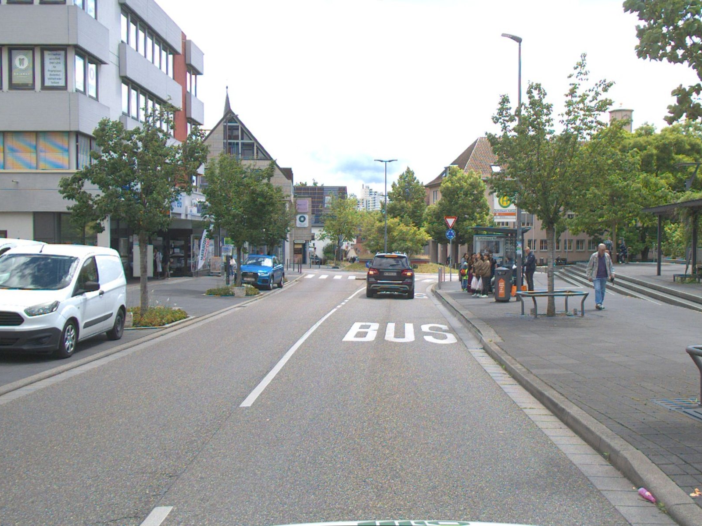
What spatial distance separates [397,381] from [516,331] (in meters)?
5.69

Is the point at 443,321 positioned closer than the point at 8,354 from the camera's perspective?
No

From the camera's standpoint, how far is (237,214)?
92.5ft

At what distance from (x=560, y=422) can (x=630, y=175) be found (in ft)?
126

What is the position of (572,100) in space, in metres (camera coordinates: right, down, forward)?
(5.45, -3.82, 17.20)

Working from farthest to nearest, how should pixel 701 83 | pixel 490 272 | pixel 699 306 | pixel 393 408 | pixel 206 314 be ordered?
pixel 490 272, pixel 206 314, pixel 699 306, pixel 393 408, pixel 701 83

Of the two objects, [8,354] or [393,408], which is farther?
[8,354]

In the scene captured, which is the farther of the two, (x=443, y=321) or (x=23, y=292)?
(x=443, y=321)

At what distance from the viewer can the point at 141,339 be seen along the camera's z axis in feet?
46.4

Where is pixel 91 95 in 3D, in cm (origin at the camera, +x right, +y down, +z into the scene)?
(-1225, -753, 3389)

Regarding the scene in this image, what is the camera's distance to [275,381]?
9075 mm

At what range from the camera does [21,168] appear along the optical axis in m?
32.2

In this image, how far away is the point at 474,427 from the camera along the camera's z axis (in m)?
6.58

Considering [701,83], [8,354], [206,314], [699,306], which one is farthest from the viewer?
[206,314]

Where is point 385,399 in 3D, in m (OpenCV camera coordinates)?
(0.38, 1.44, 7.83)

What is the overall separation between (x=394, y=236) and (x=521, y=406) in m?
59.0

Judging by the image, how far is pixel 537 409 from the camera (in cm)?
738

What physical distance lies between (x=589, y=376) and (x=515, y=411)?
5.95 ft

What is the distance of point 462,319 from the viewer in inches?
712

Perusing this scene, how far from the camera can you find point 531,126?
16.0 m

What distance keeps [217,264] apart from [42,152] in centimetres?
1499

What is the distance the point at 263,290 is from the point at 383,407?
91.6 ft

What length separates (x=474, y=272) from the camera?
85.0 feet
